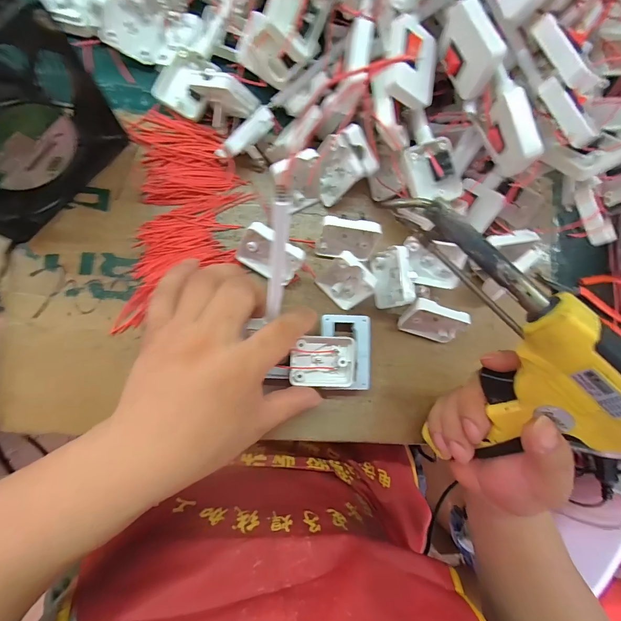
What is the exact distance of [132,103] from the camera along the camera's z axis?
28.0 centimetres

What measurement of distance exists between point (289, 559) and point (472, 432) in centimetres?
15.9

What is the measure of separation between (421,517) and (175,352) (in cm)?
33.4

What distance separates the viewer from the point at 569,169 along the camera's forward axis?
244 mm

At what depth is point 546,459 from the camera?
194 mm

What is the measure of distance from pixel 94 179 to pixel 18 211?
0.197ft

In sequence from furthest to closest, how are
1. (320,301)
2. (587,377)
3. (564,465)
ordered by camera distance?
(320,301)
(564,465)
(587,377)

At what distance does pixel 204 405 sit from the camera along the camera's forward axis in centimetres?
18.0

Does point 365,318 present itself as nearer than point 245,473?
Yes

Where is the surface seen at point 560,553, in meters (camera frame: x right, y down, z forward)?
(0.198, 0.192, 0.264)

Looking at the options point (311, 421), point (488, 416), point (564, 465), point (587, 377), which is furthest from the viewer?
point (311, 421)

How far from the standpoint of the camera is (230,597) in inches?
8.61

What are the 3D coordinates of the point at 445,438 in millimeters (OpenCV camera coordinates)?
(101, 96, 249)

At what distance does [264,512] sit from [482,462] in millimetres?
180

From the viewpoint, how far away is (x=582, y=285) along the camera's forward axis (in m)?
0.326

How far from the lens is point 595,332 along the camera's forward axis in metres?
0.168

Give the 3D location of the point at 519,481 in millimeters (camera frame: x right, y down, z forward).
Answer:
(137, 112, 219)

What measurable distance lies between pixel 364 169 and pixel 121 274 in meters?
0.209

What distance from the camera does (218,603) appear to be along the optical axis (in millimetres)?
215

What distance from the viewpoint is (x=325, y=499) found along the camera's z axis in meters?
0.310

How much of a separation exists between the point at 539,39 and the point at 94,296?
0.357 metres

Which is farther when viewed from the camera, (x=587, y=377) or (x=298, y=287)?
(x=298, y=287)

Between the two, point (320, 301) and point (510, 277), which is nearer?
point (510, 277)
